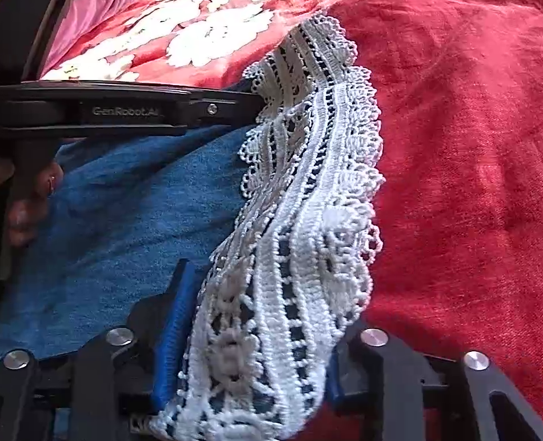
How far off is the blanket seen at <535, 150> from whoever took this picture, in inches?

4.2 in

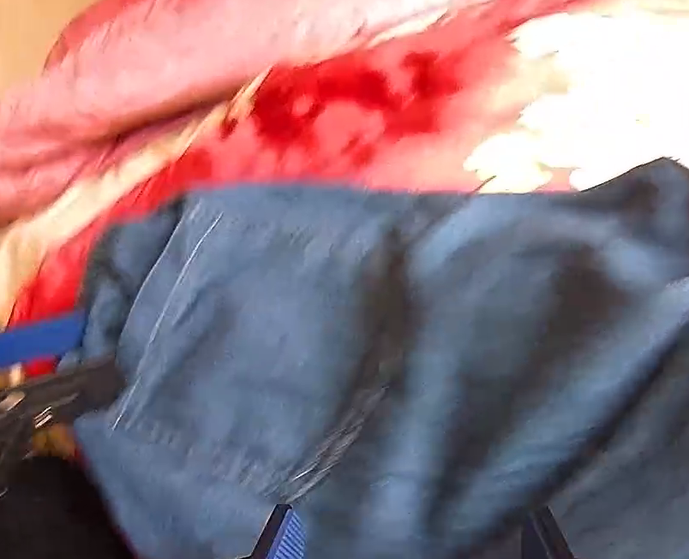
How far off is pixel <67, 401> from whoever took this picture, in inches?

6.5 in

